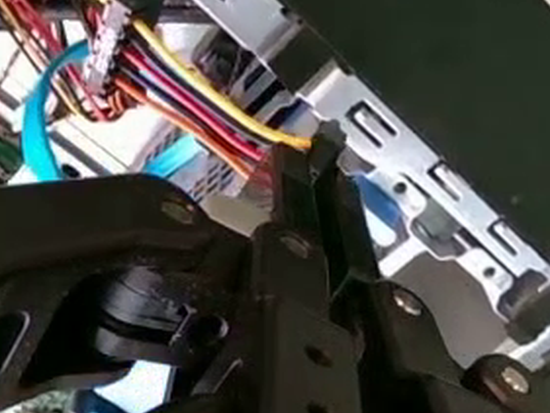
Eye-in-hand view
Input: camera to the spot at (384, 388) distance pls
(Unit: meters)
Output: 0.110m
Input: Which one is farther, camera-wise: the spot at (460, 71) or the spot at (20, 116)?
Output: the spot at (20, 116)
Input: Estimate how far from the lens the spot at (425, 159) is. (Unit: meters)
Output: 0.175m
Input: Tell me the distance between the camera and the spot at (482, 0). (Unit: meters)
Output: 0.154m
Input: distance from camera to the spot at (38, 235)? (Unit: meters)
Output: 0.093m
